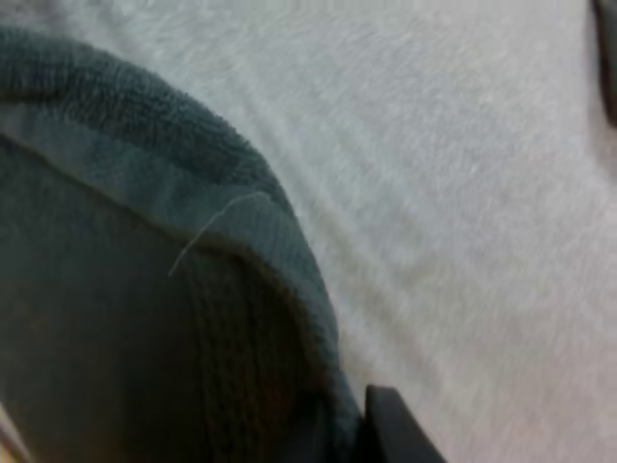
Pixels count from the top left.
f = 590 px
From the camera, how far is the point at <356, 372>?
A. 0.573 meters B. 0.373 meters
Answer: B. 0.373 meters
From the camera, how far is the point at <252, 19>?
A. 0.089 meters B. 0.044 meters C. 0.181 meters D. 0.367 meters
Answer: D. 0.367 meters
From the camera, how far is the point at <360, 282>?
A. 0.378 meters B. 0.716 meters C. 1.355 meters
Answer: A. 0.378 meters
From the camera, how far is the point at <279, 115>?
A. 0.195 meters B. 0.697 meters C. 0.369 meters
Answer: C. 0.369 meters
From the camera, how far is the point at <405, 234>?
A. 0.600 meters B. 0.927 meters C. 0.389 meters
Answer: C. 0.389 meters
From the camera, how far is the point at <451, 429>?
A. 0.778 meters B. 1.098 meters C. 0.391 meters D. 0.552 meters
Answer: C. 0.391 meters
